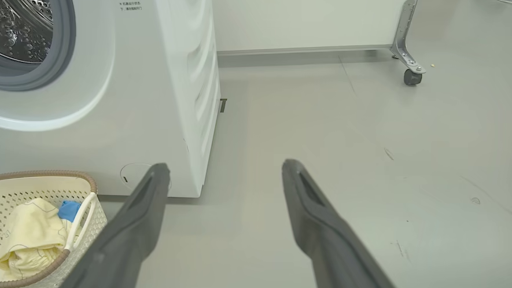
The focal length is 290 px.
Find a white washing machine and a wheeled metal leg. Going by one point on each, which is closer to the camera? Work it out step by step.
White washing machine: pixel (25, 65), depth ~ 48.9 cm
Wheeled metal leg: pixel (413, 73), depth ~ 90.2 cm
Comparison: 48.9 < 90.2
Answer: white washing machine
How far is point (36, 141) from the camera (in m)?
0.547
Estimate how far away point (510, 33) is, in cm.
116.4
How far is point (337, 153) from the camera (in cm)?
72.2
